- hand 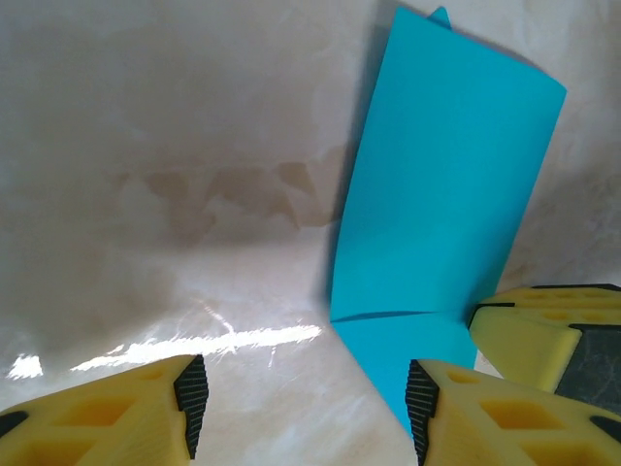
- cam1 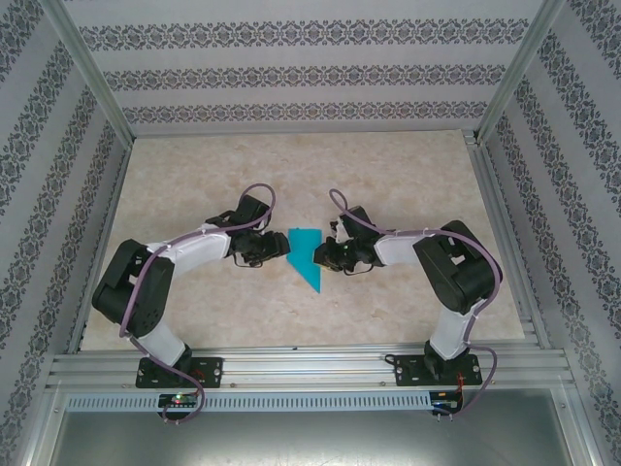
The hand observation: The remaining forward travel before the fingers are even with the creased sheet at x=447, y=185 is 2.7 in.
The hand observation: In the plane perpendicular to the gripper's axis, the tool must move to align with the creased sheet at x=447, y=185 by 2.1 in right and 1.0 in up.
